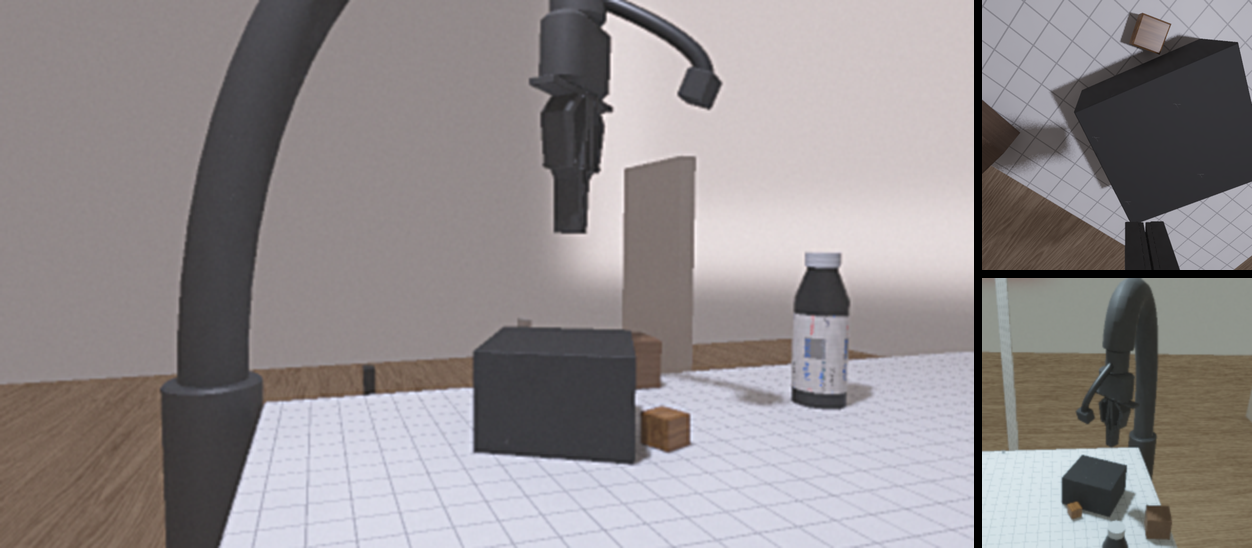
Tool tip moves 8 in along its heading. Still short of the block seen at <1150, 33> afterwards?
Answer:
No.
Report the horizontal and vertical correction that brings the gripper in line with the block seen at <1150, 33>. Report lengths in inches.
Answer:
Right: 0.7 in / up: 3.7 in.
